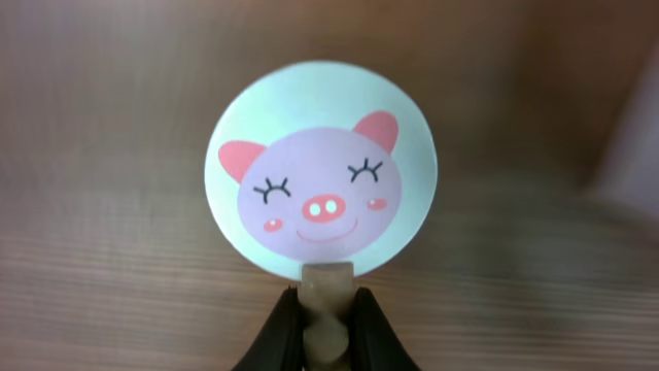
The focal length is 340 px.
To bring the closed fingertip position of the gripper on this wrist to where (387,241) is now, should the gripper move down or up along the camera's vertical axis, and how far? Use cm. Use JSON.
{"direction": "up", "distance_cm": 1.9}

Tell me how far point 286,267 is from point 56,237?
0.165 metres

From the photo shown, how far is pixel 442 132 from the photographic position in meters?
0.169

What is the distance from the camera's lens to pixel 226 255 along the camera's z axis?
0.191 meters

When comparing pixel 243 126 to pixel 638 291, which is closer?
pixel 243 126

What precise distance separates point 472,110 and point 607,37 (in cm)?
6.9

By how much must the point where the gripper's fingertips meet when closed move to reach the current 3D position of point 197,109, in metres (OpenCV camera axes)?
(-0.061, -0.069, 0.061)

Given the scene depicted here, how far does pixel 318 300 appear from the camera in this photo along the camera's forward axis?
81mm

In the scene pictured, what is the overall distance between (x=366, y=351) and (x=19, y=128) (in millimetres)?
187

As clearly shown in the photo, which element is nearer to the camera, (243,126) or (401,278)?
(243,126)

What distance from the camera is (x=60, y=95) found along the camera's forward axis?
14.9 cm

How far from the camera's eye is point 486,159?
17.7 centimetres

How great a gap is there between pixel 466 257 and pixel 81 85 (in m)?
0.222

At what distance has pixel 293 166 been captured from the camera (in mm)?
76

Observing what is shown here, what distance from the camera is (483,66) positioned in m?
0.157

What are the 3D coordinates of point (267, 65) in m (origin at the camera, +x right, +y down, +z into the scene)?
(-0.028, -0.054, 0.150)

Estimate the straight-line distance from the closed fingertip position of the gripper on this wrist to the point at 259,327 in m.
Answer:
0.142

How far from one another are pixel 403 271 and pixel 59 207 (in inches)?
7.61

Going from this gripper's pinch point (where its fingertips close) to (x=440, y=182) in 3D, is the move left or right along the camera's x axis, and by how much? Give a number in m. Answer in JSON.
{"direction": "right", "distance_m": 0.061}

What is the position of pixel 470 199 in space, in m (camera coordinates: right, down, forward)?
(0.079, 0.007, 0.187)

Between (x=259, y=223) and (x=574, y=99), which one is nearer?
(x=259, y=223)

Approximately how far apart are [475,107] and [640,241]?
0.498 ft

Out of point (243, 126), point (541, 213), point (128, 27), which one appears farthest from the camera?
point (541, 213)

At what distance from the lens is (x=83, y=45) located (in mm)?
142

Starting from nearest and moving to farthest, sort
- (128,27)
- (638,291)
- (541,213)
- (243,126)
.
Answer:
(243,126), (128,27), (541,213), (638,291)

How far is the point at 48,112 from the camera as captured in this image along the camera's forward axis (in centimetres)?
15.2

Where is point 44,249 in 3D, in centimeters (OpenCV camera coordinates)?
(-15.7, 3.5, 18.2)
